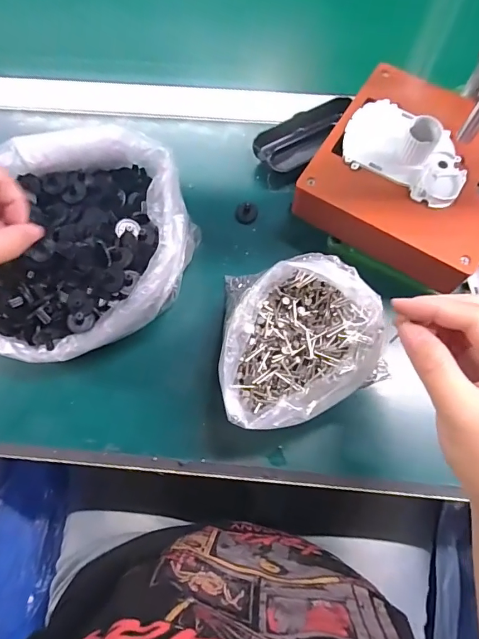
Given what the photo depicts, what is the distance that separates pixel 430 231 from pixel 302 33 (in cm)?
201.7

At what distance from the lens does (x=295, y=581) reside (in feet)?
1.064

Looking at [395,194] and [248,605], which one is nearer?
[248,605]

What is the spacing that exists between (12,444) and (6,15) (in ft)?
4.888

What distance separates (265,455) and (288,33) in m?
2.118

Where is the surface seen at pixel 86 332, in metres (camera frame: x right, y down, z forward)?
(-0.118, 0.010, 0.332)

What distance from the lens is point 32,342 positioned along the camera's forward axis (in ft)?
1.101

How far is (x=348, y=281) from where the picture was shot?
28.7 cm

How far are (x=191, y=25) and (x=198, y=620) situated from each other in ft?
7.028

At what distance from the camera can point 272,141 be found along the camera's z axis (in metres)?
0.421

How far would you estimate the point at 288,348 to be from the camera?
0.976ft

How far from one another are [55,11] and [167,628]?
177.5cm

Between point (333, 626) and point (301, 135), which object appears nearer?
point (333, 626)

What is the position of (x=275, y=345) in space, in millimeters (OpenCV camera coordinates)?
(25, 18, 299)

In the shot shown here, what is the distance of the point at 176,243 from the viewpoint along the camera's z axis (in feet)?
1.096

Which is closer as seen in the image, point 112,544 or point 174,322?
point 174,322

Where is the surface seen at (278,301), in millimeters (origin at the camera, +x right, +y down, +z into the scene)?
(27, -12, 302)

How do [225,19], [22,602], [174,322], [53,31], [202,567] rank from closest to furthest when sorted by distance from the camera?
1. [202,567]
2. [174,322]
3. [22,602]
4. [53,31]
5. [225,19]

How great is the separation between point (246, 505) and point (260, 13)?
209.6cm

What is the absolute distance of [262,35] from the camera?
1.926 metres

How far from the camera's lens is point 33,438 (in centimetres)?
35.6

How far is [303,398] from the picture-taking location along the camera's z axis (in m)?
0.289

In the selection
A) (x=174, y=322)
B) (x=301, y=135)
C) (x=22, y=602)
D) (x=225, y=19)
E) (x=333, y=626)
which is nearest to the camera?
(x=333, y=626)
